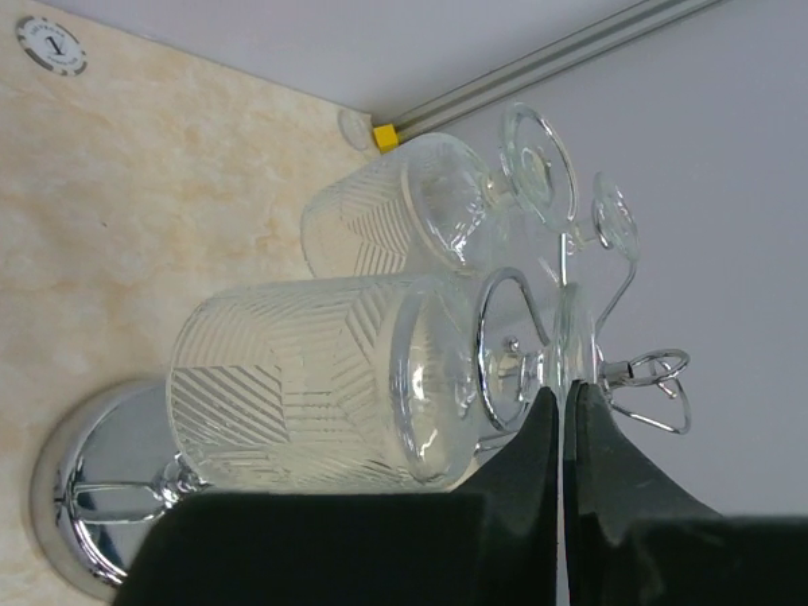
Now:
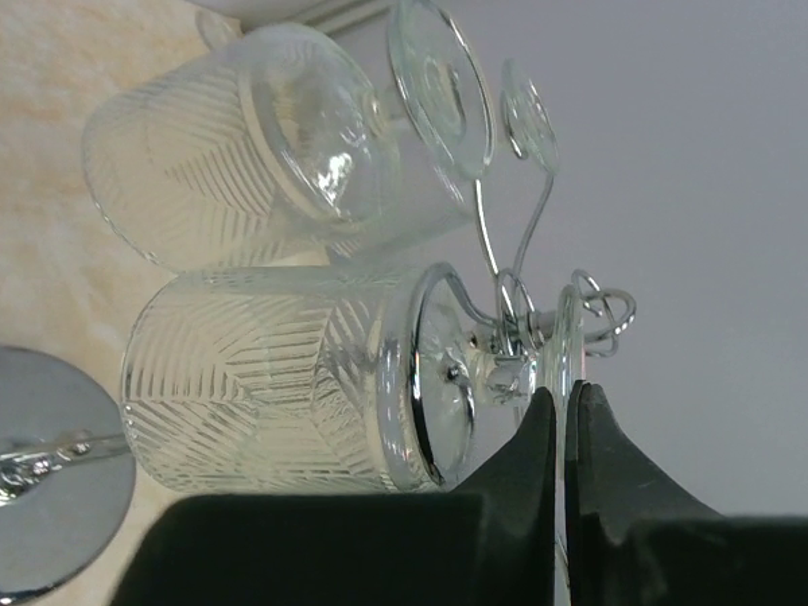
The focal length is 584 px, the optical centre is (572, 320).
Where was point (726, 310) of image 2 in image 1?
[804, 377]
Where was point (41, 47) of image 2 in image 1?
[226, 145]
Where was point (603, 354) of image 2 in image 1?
[680, 417]
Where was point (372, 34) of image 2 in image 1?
[478, 123]
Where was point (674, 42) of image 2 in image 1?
[750, 123]
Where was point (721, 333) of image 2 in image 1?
[798, 400]
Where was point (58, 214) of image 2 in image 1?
[223, 274]
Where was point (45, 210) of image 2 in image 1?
[215, 270]
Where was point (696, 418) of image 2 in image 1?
[774, 486]
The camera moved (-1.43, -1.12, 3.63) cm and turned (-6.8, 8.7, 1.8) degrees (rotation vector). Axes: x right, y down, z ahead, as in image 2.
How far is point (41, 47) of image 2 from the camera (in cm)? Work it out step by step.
Same point in image 1: (226, 145)
Lens distortion: small
Without the rotation = (226, 145) rotated by (6.8, -8.7, -1.8) degrees = (65, 55)
Parallax in x = 65 - 41 = 24 px
Pixels from centre = 65 - 572 = -507 px
Depth = (focal length * move right - pixels from centre * move ahead) / parallax = (584 * (-1.43) - (-507) * 3.63) / 24 = (-835.12 - (-1840.41)) / 24 = 1005.29 / 24 = 41.9 cm
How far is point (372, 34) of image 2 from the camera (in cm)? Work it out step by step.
Same point in image 1: (478, 123)
Lens distortion: small
Without the rotation = (478, 123) rotated by (6.8, -8.7, -1.8) degrees = (369, 37)
Parallax in x = 369 - 372 = -3 px, too small to triangulate
Depth ≈ 68.2 cm
